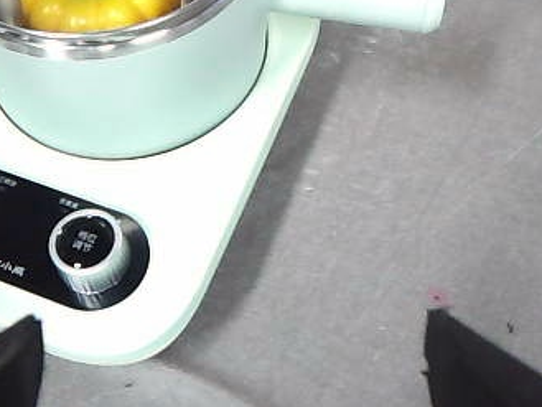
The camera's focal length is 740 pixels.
If the steamer must leave the photo by the nearest side, which way does it travel, right or left?
left
To grab the steamer, should the operator jog the gripper to the left or right, as seen in the camera image?
left
